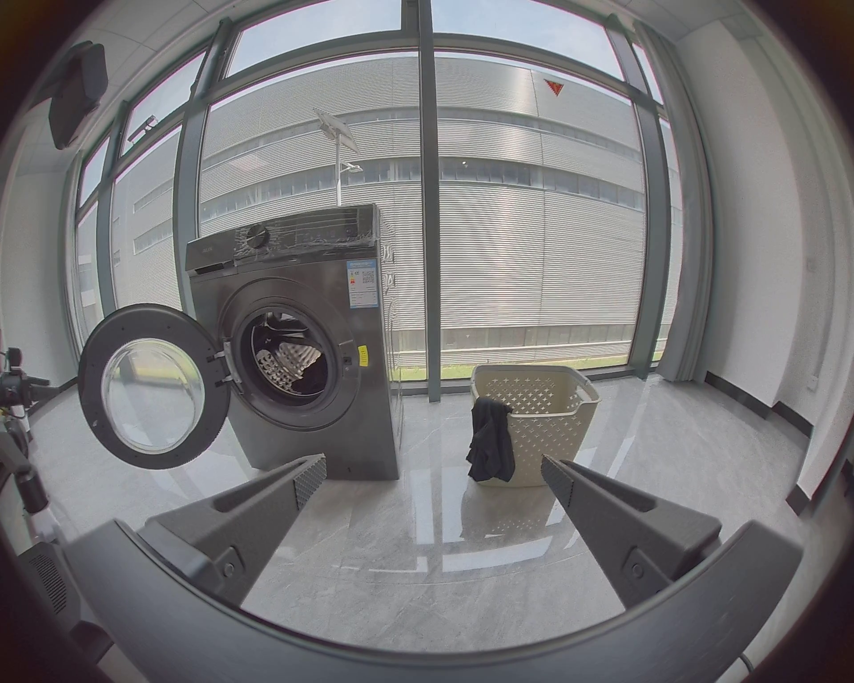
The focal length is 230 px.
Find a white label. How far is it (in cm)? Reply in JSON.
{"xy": [360, 271], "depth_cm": 49.9}
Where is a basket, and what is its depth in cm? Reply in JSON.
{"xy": [553, 402], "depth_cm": 79.6}
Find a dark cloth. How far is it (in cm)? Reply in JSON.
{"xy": [490, 456], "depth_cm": 53.2}
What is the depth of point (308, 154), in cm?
91.7
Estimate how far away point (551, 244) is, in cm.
110.2
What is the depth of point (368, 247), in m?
0.483
